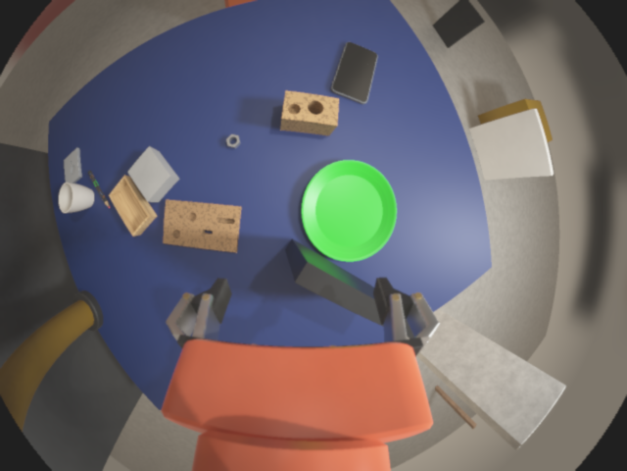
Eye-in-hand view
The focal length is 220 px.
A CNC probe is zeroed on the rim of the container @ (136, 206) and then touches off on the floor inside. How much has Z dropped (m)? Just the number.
0.021
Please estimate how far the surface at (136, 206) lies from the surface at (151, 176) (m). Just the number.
0.074
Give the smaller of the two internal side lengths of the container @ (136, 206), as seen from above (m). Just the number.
0.042
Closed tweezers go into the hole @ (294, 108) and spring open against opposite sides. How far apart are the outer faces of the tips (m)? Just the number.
0.018
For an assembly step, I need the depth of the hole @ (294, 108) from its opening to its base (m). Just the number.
0.014
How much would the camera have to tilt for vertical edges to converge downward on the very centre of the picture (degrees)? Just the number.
12
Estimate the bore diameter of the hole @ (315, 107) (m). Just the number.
0.024
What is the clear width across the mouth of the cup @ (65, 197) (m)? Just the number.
0.049
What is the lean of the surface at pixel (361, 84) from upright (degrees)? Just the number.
90
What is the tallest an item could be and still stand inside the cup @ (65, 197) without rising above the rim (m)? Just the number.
0.065
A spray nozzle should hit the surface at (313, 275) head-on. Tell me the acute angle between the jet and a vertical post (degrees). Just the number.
0
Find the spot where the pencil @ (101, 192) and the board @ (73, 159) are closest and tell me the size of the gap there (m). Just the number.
0.028
